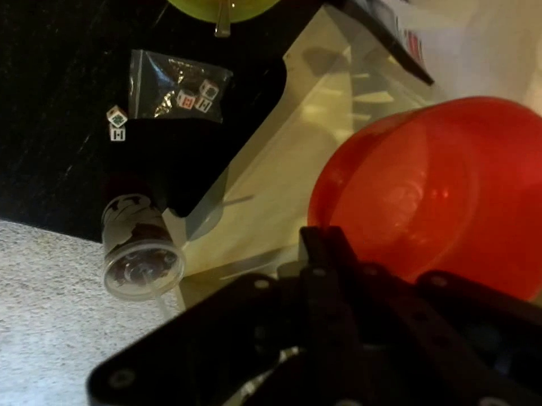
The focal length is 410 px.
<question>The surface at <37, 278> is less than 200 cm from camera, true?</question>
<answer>yes</answer>
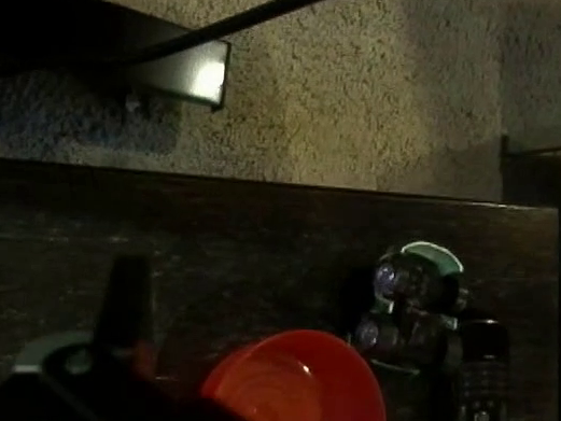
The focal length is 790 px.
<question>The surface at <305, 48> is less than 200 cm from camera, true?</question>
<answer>yes</answer>
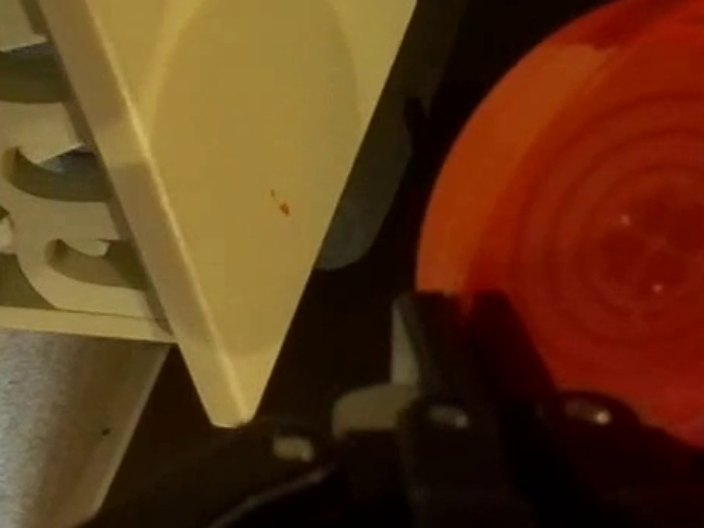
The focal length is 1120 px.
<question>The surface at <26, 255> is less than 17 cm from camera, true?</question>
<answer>no</answer>
